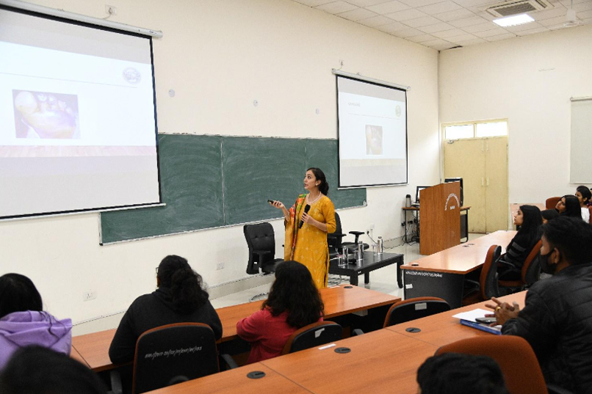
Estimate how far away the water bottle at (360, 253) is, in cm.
552.0
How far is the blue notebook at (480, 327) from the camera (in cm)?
232.8
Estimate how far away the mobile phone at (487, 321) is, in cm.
237.3
